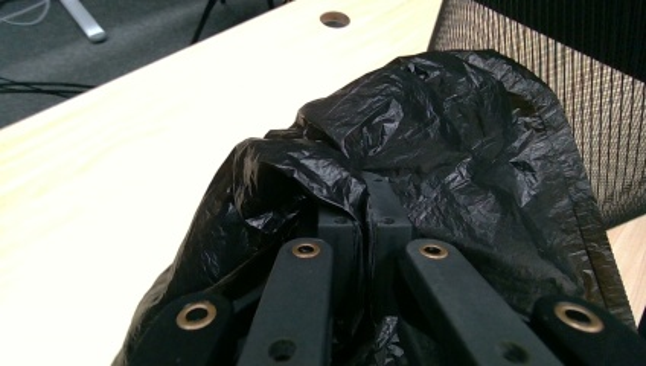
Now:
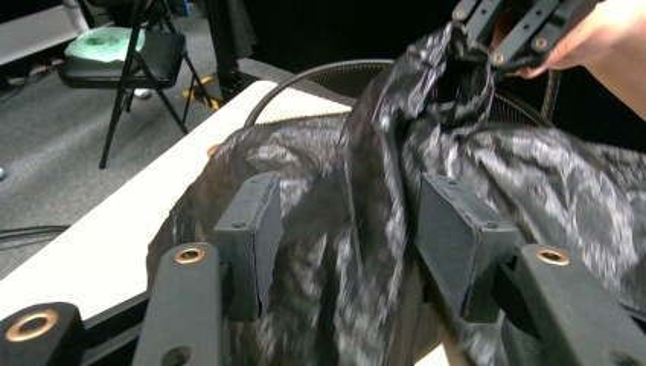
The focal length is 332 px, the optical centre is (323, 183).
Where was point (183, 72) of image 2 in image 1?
out of view
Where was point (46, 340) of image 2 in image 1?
on the gripper
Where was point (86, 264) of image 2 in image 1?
[184, 89]
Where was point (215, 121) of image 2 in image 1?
out of view
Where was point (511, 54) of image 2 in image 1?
out of view
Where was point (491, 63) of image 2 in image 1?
moved
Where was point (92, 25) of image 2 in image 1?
out of view
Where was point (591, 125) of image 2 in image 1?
out of view
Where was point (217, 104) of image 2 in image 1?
hidden
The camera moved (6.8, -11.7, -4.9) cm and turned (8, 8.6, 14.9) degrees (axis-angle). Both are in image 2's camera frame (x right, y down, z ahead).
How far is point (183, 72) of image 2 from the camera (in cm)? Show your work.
In image 1: out of view, so can't triangulate
Estimated depth ≈ 201.0 cm
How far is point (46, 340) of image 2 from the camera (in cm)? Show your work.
In image 1: it moves with the camera, so can't triangulate
Estimated depth ≈ 5.0 cm
